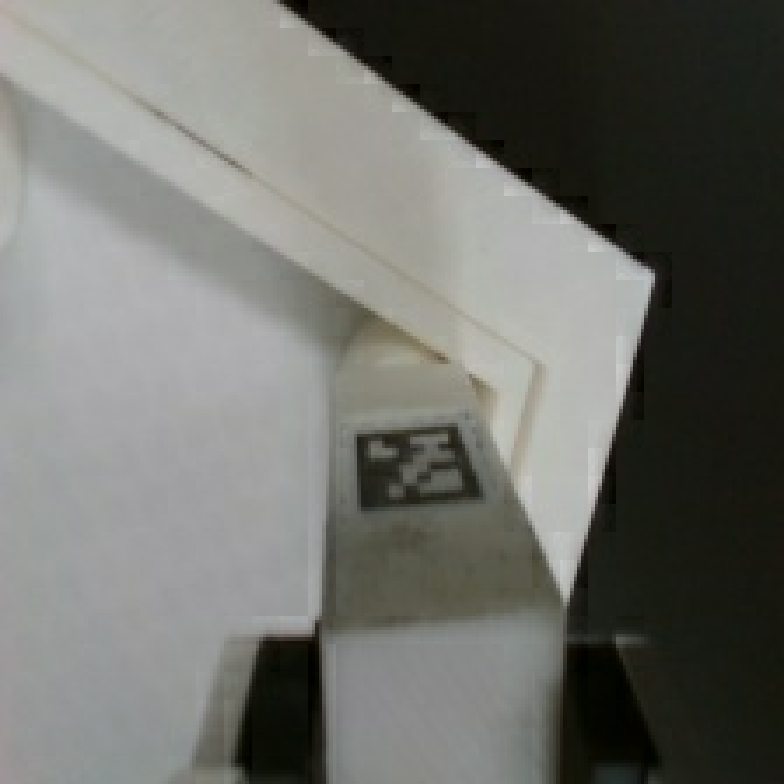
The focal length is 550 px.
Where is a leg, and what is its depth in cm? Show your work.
Position in the image: (428, 526)
Edge pixels: (327, 563), (544, 563)
Apparent span = 544 − 327 = 217 px
Real span ≈ 2.7 cm
Distance from the camera = focal length × real span ÷ apparent span = 550 × 2.7 ÷ 217 = 6.8 cm
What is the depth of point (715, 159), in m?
0.155
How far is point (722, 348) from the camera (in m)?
0.164
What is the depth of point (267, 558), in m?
0.159
